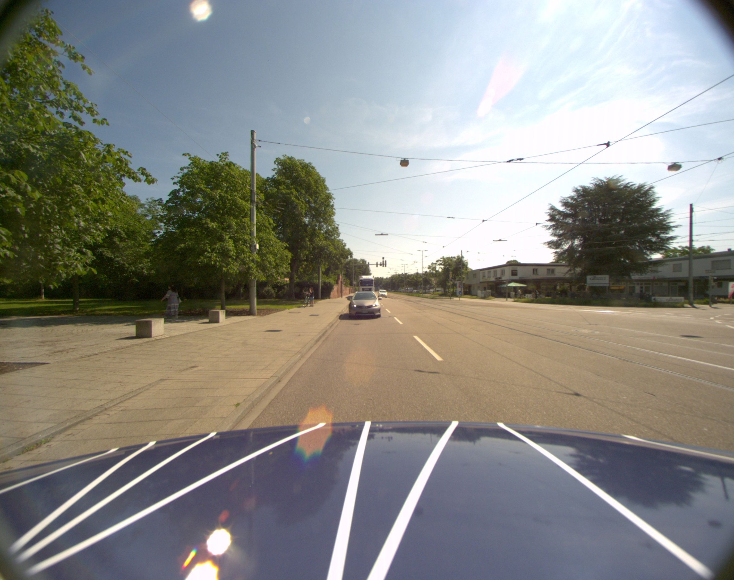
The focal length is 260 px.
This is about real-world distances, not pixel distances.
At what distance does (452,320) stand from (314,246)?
1530cm

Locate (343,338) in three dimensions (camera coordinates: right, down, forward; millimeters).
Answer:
(-839, 1551, 8717)

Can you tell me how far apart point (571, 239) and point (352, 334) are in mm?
45773

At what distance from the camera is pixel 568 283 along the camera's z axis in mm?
48210

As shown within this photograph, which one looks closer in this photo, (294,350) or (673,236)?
(294,350)

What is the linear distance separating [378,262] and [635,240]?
33743mm

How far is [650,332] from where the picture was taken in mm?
10216

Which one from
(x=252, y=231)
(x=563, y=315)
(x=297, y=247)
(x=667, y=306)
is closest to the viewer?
(x=252, y=231)

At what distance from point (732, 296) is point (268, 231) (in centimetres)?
6193

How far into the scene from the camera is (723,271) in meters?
36.3

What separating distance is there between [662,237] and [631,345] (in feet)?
141

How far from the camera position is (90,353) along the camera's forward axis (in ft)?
19.9

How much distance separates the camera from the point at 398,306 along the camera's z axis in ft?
78.9

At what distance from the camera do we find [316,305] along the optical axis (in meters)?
22.7

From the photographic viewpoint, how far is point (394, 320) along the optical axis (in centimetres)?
1336

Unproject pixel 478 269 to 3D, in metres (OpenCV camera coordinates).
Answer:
(28.59, -6.06, 67.07)

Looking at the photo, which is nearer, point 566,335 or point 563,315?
point 566,335

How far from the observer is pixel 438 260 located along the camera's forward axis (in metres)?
75.3

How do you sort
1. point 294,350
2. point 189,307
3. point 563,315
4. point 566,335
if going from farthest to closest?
point 189,307, point 563,315, point 566,335, point 294,350

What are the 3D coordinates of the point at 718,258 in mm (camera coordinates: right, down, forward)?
(50034, -4936, 36825)

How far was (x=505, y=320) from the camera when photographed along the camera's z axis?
1387cm

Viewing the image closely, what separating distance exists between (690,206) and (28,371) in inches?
2027

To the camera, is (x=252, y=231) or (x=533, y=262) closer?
(x=252, y=231)
